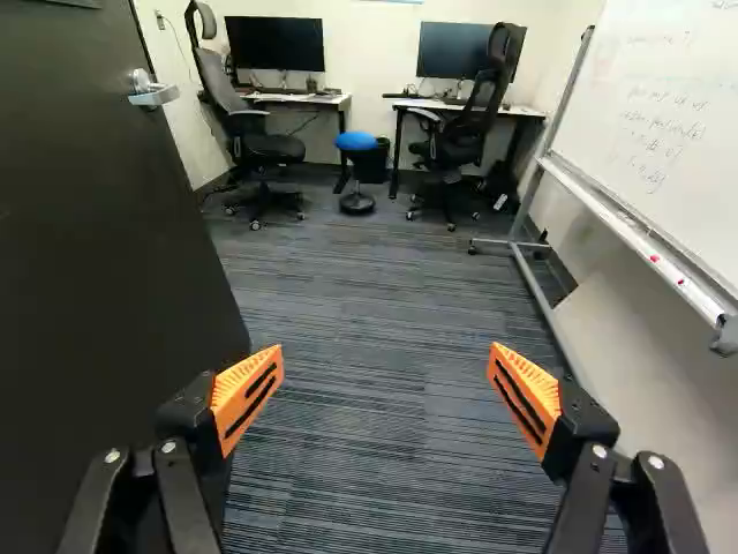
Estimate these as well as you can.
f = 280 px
- How much is the distance from point (298, 185) to point (386, 128) in cm? Reply in plain English.
- Close to 107 cm.
- Is point (394, 155) farther from the camera than point (458, 311), or is it the other way around? Reply in plain English.
- Point (394, 155) is more distant.
- What is the direct line distance between point (279, 185) and point (394, 155) in cm? Reply in plain English.
- Approximately 120 cm.
